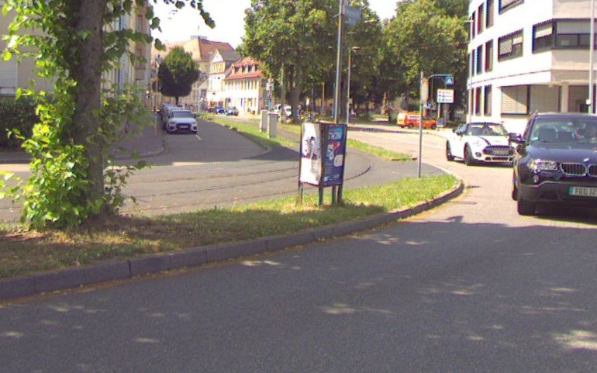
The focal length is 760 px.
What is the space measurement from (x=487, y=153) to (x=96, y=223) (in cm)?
1983

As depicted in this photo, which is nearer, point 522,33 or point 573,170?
point 573,170

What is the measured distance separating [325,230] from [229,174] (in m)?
8.86

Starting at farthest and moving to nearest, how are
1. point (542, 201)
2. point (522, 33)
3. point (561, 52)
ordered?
point (522, 33), point (561, 52), point (542, 201)

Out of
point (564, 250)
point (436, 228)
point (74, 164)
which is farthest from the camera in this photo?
point (436, 228)

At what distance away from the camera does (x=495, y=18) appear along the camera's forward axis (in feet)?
170

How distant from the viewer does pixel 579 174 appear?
1238cm

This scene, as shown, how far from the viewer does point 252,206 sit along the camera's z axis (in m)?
10.8

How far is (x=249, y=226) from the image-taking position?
8.70 m

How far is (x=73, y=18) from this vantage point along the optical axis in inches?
322

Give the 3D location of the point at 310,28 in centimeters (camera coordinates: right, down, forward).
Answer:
(99, -1342, 6734)

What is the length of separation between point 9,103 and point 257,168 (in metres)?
9.19

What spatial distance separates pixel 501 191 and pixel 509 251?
7.75 m

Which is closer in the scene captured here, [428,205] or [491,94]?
[428,205]

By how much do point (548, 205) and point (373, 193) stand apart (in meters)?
3.04

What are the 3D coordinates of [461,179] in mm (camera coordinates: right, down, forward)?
(3732, -204, 18809)

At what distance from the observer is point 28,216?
8347 millimetres

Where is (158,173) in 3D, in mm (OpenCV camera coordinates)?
(-3289, -278, 17641)

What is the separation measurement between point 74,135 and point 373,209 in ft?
15.2

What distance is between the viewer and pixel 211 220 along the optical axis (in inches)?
345

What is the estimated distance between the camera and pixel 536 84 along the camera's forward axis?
47662mm

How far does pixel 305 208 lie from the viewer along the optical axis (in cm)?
1029

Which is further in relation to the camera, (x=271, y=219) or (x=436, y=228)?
(x=436, y=228)
